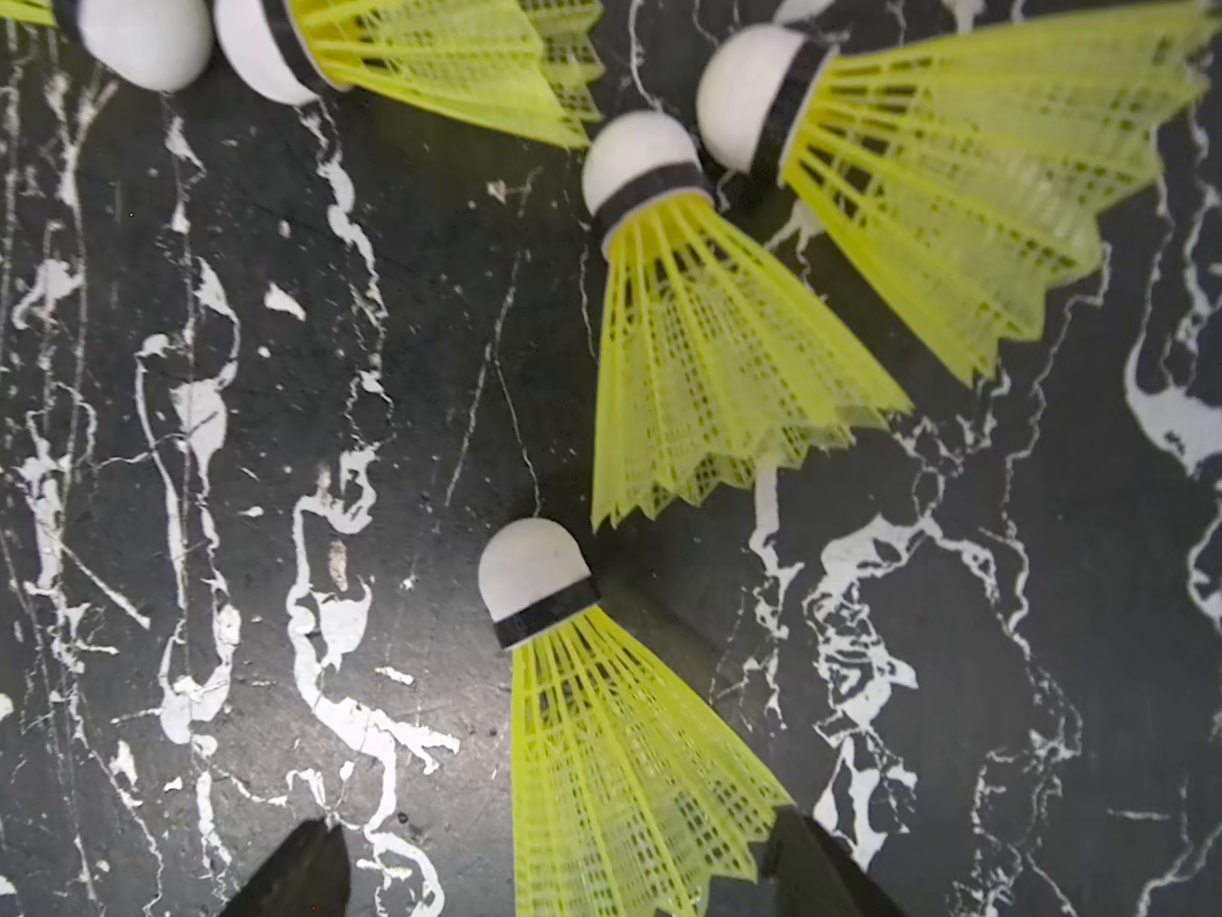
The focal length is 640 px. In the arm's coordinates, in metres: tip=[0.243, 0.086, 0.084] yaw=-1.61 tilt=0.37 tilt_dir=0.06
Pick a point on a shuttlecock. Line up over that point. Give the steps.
Shuttlecock: pixel (646, 801)
Spot straight below the gripper: (572, 706)
Error right in the picture ≈ 0.016 m
Error up in the picture ≈ -0.013 m
Picture right, in the arm's axes = (cos(yaw), sin(yaw)) = (cos(-1.61), sin(-1.61)) = (-0.039, -0.999)
Picture up, in the arm's axes = (-sin(yaw), cos(yaw)) = (0.999, -0.039)
Move = error right * picture right + error up * picture up = 0.016 * (-0.039, -0.999) + (-0.013) * (0.999, -0.039) = (-0.014, -0.015) m
Goal = tip + move = (0.243, 0.086) + (-0.014, -0.015) = (0.229, 0.071) m
Distance to move = sqrt((-0.014)^2 + (-0.015)^2) = 0.021 m
Lined up already (within 0.02 m)? 0.021 >= 0.02, so no
